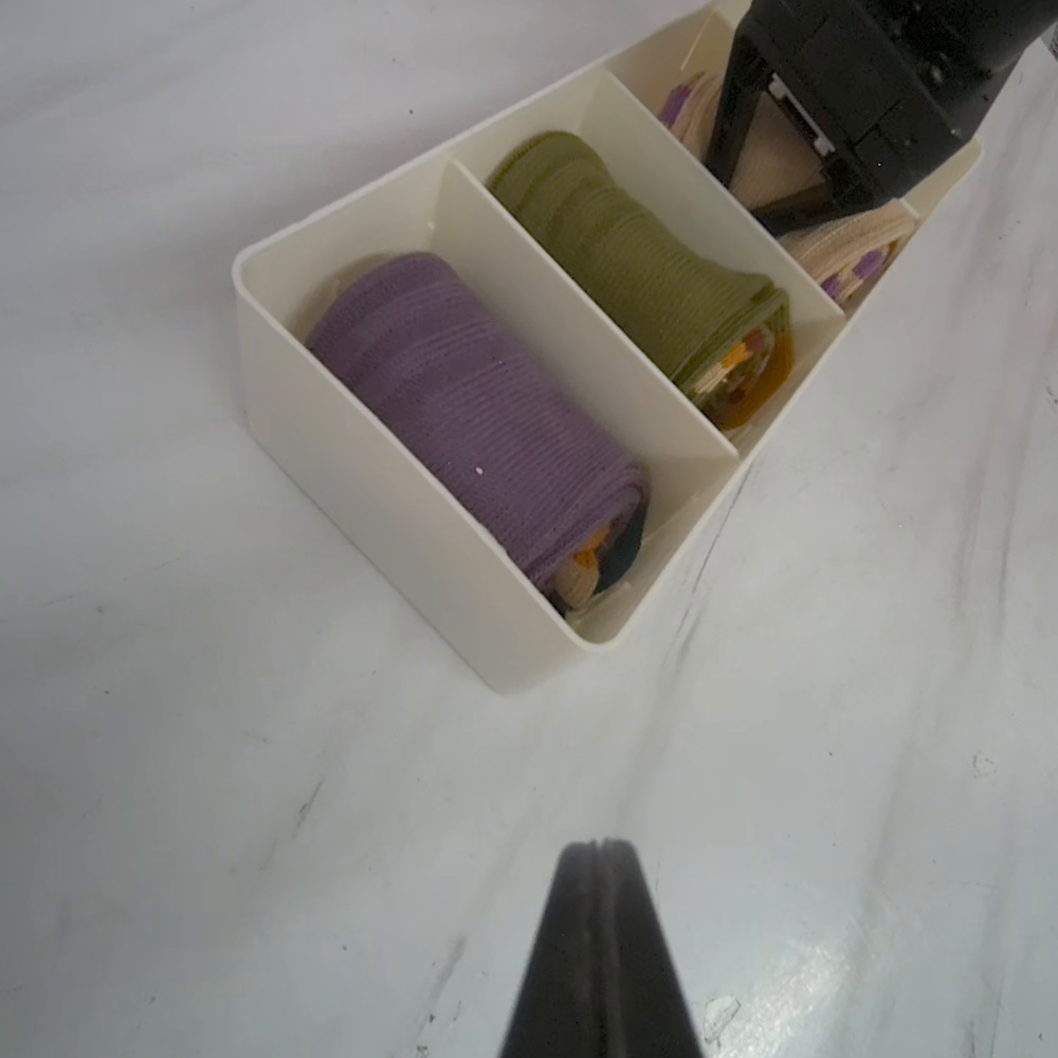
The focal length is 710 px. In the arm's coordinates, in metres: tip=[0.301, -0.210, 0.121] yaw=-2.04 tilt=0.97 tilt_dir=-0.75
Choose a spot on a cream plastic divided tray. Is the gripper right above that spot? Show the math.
Cream plastic divided tray: pixel (351, 513)
Where the gripper would land: (435, 876)
Gap right in the picture ≈ -0.035 m
Gap up in the picture ≈ 0.087 m
Picture right, in the arm's axes = (cos(yaw), sin(yaw)) = (cos(-2.04), sin(-2.04)) = (-0.452, -0.892)
Picture up, in the arm's axes = (-sin(yaw), cos(yaw)) = (0.892, -0.452)
Move = gap right × picture right + gap up × picture up = -0.035 × (-0.452, -0.892) + 0.087 × (0.892, -0.452) = (0.093, -0.008) m
Goal = tip + move = (0.301, -0.210) + (0.093, -0.008) = (0.394, -0.218) m
Distance to move = √(0.093² + (-0.008)²) = 0.093 m
Lined up (within 0.02 m)? 0.093 ≥ 0.02, so no
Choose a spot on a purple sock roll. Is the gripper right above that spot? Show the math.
Purple sock roll: pixel (473, 416)
Where the gripper would land: (435, 876)
Gap right in the picture ≈ -0.010 m, ignoring height (the point only appears right of the landing spot because of the viewpoint)
Gap up in the picture ≈ 0.099 m
Picture right, in the arm's axes = (cos(yaw), sin(yaw)) = (cos(-2.04), sin(-2.04)) = (-0.452, -0.892)
Picture up, in the arm's axes = (-sin(yaw), cos(yaw)) = (0.892, -0.452)
Move = gap right × picture right + gap up × picture up = -0.010 × (-0.452, -0.892) + 0.099 × (0.892, -0.452) = (0.093, -0.036) m
Goal = tip + move = (0.301, -0.210) + (0.093, -0.036) = (0.394, -0.246) m
Distance to move = √(0.093² + (-0.036)²) = 0.100 m
Lined up (within 0.02 m)? 0.100 ≥ 0.02, so no
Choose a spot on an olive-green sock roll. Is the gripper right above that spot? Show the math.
Olive-green sock roll: pixel (626, 249)
Where the gripper would land: (435, 876)
Gap right in the picture ≈ 0.033 m
Gap up in the picture ≈ 0.163 m
Picture right, in the arm's axes = (cos(yaw), sin(yaw)) = (cos(-2.04), sin(-2.04)) = (-0.452, -0.892)
Picture up, in the arm's axes = (-sin(yaw), cos(yaw)) = (0.892, -0.452)
Move = gap right × picture right + gap up × picture up = 0.033 × (-0.452, -0.892) + 0.163 × (0.892, -0.452) = (0.130, -0.103) m
Goal = tip + move = (0.301, -0.210) + (0.130, -0.103) = (0.431, -0.313) m
Distance to move = √(0.130² + (-0.103)²) = 0.166 m
Lined up (within 0.02 m)? 0.166 ≥ 0.02, so no
